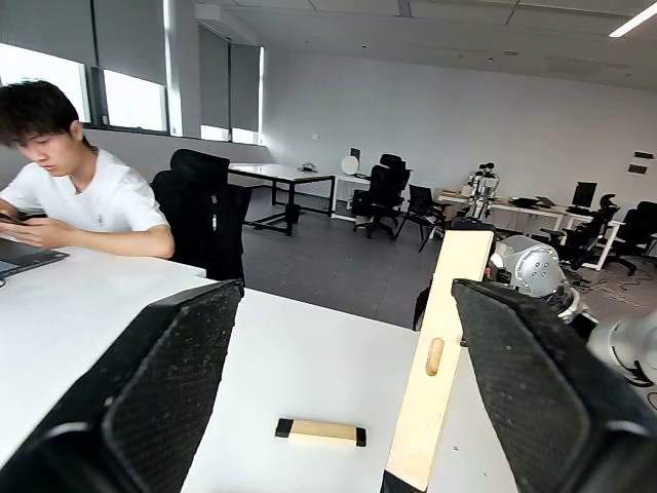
[request] Depth estimate for pixel (520, 412), please. In millimeters, please. Roughly is fine. Say it as you would aloud.
[reply] Sixty-three millimetres.
[request] Less than 100 millimetres between the lens and pixel (520, 404)? Answer yes or no.
[reply] Yes.
[request] So how far away from us is pixel (316, 430) in this picture (millimeters)? Roughly is fine. Say it as you would aloud.
[reply] Four hundred forty-nine millimetres.
[request] Give me the depth of pixel (273, 418). In millimeters, please. Roughly is fine. Say it as you would aloud.
[reply] Four hundred seventy millimetres.
[request] Compute the depth of pixel (8, 228) in camera coordinates. In millimeters, please. Roughly is fine. Say it as you would aloud.
[reply] Eight hundred three millimetres.
[request] Is the camera closer to pixel (180, 351) than to pixel (641, 338)? Answer yes or no.
[reply] Yes.
[request] how far is it pixel (520, 404) to pixel (180, 351)
In millimeters, please. Roughly is fine. Say it as you would aloud.
[reply] Seventy millimetres.
